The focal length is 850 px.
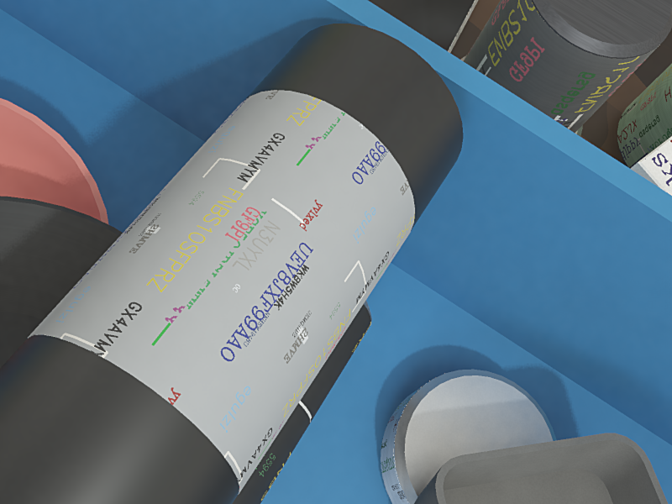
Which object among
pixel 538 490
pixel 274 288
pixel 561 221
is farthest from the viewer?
pixel 538 490

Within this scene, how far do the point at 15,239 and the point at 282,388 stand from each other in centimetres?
17.4

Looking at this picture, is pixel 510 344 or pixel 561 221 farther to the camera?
pixel 510 344

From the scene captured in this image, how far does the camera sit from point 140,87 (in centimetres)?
46.6

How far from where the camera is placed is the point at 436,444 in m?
0.407

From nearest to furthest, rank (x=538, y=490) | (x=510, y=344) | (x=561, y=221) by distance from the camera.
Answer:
(x=561, y=221) < (x=538, y=490) < (x=510, y=344)

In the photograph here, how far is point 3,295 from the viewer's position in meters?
0.359

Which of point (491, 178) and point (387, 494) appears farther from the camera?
point (387, 494)

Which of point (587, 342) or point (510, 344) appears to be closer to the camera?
point (587, 342)

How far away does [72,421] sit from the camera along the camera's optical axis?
0.683ft

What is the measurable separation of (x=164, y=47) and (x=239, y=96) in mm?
44

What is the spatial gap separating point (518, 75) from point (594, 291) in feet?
0.365

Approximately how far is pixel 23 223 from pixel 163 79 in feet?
0.400

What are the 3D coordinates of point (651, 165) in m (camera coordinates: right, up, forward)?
(0.135, 0.037, 0.363)

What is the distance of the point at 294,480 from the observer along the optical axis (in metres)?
0.423

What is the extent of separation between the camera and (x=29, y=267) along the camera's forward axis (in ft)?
1.194

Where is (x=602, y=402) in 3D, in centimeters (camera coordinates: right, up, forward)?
(14.8, -8.3, 47.0)

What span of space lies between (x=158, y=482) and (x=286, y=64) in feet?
0.498

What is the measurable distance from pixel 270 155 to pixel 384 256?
51mm

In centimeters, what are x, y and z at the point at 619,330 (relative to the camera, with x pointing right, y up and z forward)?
(13.4, -3.7, 40.2)

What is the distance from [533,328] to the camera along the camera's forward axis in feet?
1.465

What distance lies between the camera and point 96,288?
9.31 inches

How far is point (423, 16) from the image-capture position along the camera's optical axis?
532 millimetres
